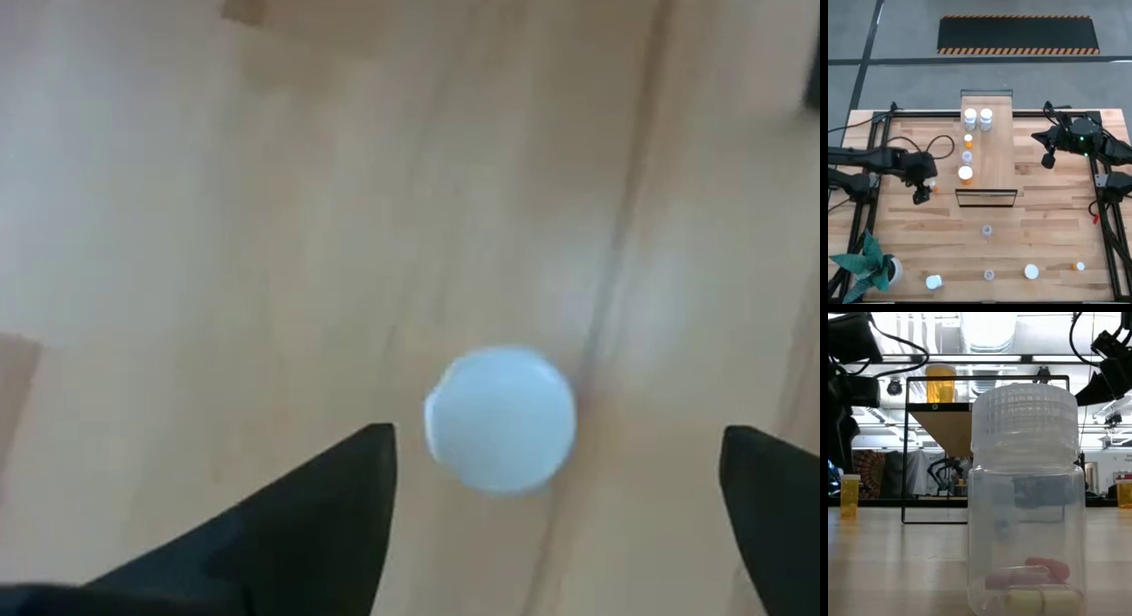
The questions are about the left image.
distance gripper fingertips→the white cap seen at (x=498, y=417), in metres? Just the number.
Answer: 0.012
